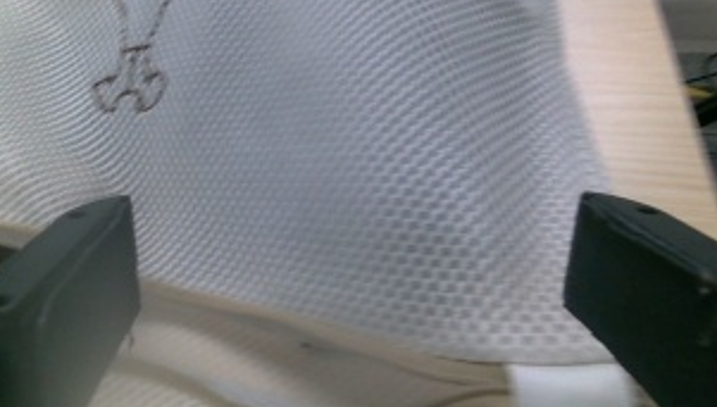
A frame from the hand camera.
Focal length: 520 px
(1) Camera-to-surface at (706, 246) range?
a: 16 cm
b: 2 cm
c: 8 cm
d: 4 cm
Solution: c
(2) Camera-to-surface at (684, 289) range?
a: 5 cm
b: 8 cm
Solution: b
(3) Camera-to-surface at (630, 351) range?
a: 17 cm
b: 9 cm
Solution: b
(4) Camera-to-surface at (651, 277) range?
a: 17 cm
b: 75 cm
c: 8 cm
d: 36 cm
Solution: c
